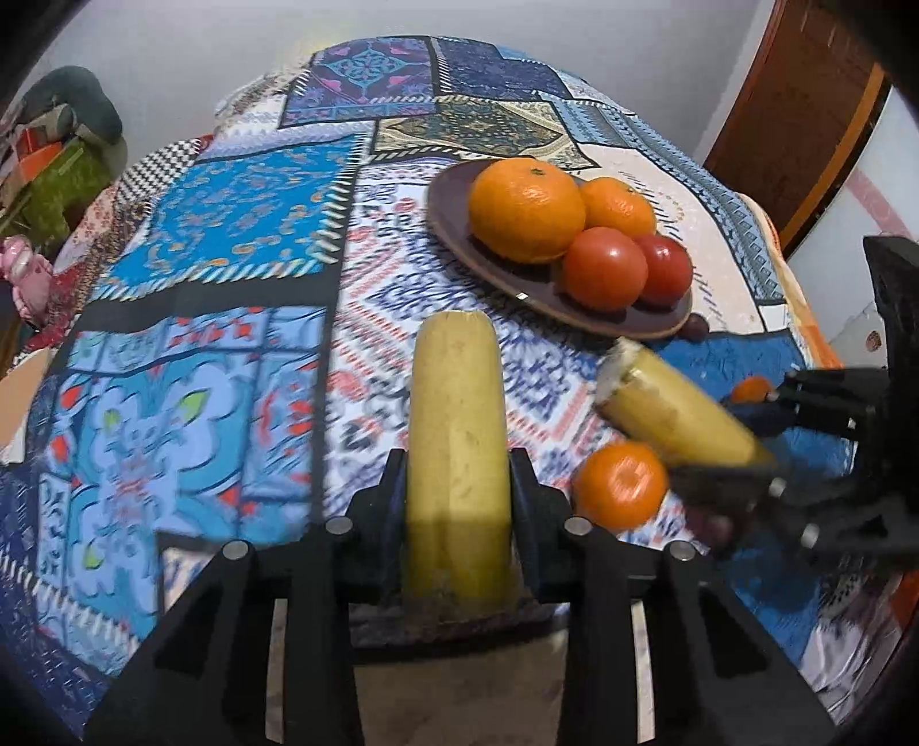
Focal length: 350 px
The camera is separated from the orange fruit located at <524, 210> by 16.0cm.
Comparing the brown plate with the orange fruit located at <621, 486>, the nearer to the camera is the orange fruit.
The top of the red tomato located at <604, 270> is 4.4cm above the work surface.
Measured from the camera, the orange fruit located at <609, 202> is 19.7cm away.
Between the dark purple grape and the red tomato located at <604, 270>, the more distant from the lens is the dark purple grape.
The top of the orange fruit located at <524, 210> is 5.7cm above the work surface.
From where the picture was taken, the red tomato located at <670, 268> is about 17.4cm away.
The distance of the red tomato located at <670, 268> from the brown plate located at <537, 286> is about 8.3cm.
